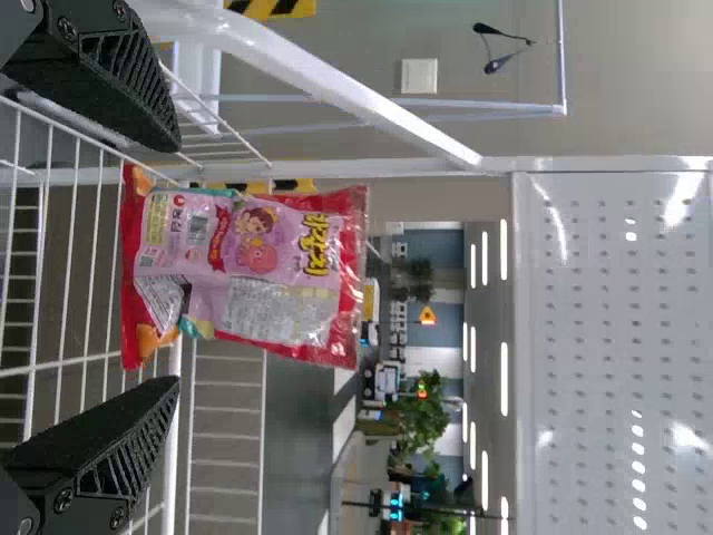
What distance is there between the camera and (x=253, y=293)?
0.371m

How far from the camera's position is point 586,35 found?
56.07 inches

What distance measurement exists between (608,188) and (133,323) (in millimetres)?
447

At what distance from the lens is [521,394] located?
1.327 ft

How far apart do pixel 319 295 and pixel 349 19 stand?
1.479m

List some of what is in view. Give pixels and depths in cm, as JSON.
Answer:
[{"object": "perforated panel", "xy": [624, 336], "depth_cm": 39.9}]

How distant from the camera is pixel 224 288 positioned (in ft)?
1.224

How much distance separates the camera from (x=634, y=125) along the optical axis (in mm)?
1374

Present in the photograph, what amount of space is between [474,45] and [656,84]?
58.9 cm

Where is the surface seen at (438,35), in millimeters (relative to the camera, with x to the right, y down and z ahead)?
(285, -788, 1501)

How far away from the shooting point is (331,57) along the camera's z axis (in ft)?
5.113

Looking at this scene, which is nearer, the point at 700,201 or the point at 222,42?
the point at 222,42

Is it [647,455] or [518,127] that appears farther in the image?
[518,127]

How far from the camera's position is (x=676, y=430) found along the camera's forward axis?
0.388 metres

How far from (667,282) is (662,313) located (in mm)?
29

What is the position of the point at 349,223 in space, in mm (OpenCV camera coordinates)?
(-6, -38, 417)

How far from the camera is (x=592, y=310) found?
404 millimetres

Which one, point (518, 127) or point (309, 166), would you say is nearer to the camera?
point (309, 166)
